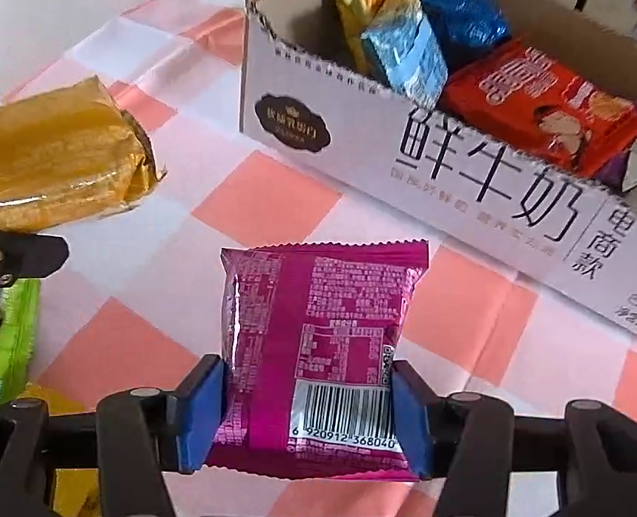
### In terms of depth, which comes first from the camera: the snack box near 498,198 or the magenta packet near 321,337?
The magenta packet

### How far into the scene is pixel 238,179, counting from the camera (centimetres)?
About 27.7 centimetres

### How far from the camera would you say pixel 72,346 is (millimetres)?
About 218 millimetres

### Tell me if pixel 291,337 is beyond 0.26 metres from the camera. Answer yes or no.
No

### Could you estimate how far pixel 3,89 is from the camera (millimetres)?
About 726 millimetres

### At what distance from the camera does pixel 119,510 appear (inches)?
About 2.4 inches

